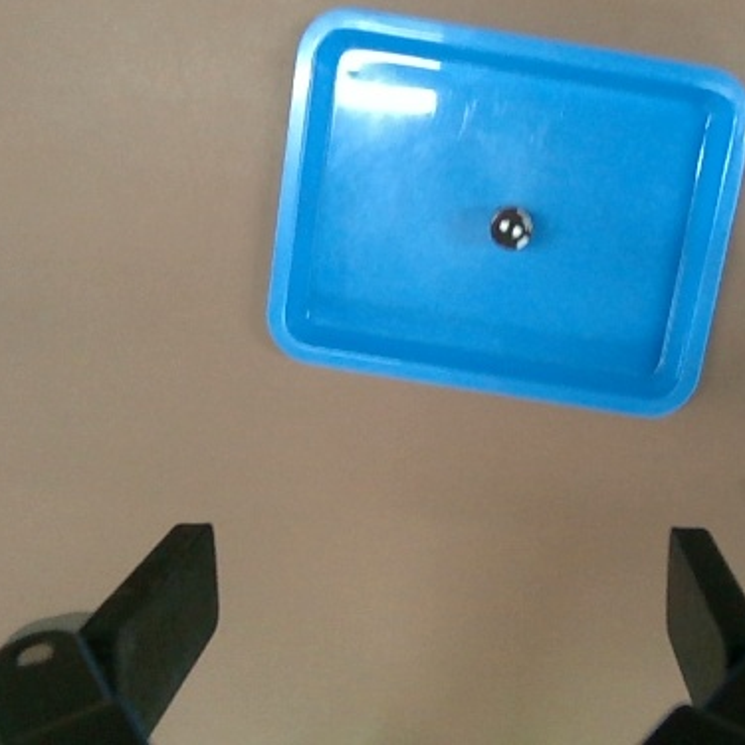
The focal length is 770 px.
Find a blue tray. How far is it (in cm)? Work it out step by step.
Pixel: (308, 191)
Edge pixels: (281, 178), (725, 250)
Size in pixels = sqrt((725 - 281)^2 + (250 - 178)^2) = 450 px
Physical size: about 33.5 cm
Depth = focal length * physical size / size in pixels = 770 * 33.5 / 450 = 57.3 cm
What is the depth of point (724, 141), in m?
0.57
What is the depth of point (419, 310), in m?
0.61
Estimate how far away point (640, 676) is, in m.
0.67
